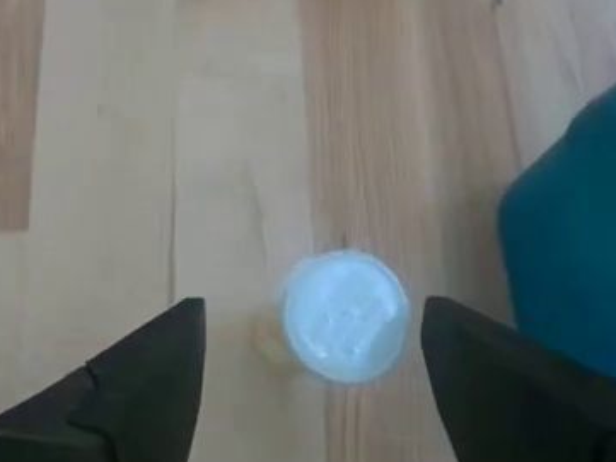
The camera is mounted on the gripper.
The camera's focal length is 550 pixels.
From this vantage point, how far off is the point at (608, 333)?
14.7 cm.
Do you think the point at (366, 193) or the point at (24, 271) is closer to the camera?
The point at (24, 271).
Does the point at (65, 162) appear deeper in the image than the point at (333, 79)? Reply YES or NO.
NO.
